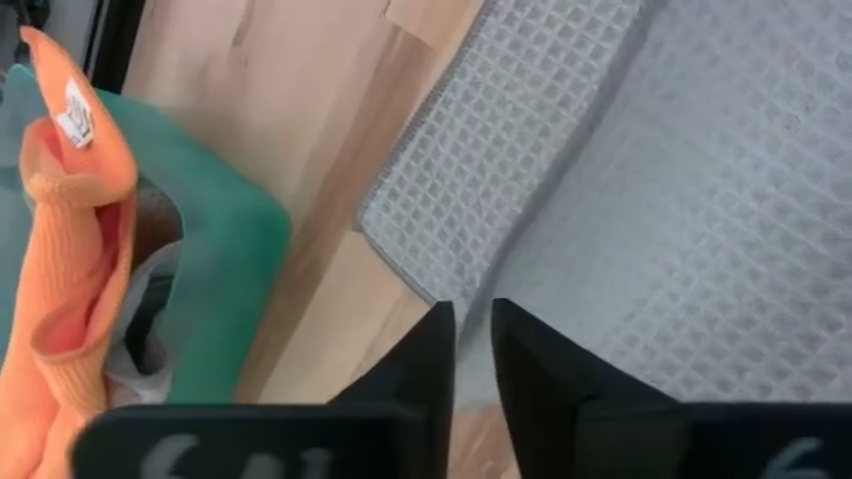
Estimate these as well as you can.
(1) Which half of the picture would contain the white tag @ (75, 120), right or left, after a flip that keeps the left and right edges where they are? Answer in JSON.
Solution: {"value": "left"}
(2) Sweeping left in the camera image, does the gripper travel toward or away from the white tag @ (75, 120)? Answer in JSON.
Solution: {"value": "toward"}
